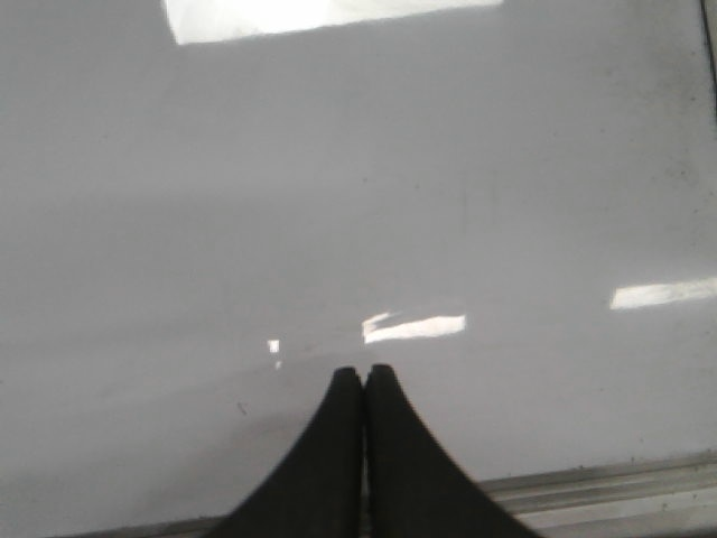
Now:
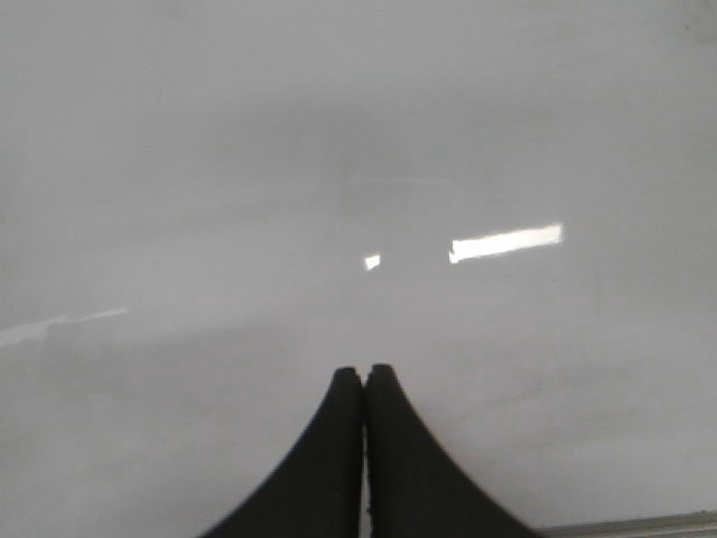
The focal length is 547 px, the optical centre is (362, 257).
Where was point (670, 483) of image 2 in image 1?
[544, 439]
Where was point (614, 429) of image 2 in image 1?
[483, 374]
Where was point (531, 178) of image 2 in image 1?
[401, 86]
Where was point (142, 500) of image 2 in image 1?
out of view
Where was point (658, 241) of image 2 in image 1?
[530, 163]
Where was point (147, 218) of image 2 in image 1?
out of view
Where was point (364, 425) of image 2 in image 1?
on the gripper
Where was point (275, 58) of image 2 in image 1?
out of view
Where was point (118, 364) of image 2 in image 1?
out of view
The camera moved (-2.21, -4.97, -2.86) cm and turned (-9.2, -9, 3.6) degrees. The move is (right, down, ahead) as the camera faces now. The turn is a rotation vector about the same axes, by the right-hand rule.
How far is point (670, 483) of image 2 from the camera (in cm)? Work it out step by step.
Same point in image 1: (544, 439)
Lens distortion: small
Without the rotation = (544, 439) rotated by (9.2, 9, -3.6) degrees = (645, 340)
Shift in y = 340 - 483 = -143 px
Pixels from centre = 340 - 257 = 83 px
Depth = (focal length * move down - pixels from centre * move ahead) / shift = (547 * (-4.97) - 83 * (-2.86)) / (-143) = (-2718.59 - (-237.38)) / (-143) = -2481.21 / (-143) = 17.4 cm
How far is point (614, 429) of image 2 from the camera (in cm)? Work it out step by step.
Same point in image 1: (483, 374)
Lens distortion: small
Without the rotation = (483, 374) rotated by (9.2, 9, -3.6) degrees = (578, 277)
Shift in y = 277 - 429 = -152 px
Pixels from centre = 277 - 257 = 20 px
Depth = (focal length * move down - pixels from centre * move ahead) / shift = (547 * (-4.97) - 20 * (-2.86)) / (-152) = (-2718.59 - (-57.2)) / (-152) = -2661.39 / (-152) = 17.5 cm
